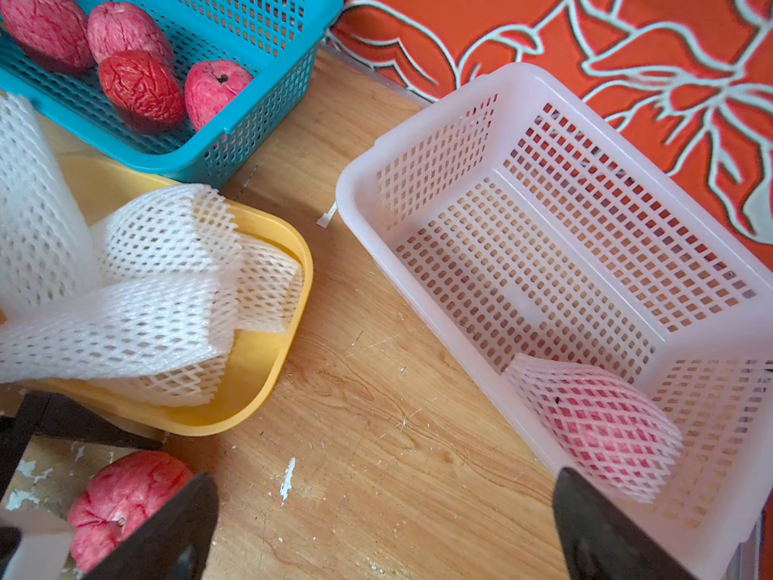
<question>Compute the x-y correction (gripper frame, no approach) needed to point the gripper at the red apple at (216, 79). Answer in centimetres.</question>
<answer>Left: 16 cm, up: 10 cm</answer>
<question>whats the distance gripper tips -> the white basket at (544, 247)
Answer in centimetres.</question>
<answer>Around 37 cm</answer>
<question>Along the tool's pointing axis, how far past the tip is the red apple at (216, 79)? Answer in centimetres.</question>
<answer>Around 31 cm</answer>
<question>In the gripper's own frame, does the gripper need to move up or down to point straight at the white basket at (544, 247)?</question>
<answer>Down</answer>
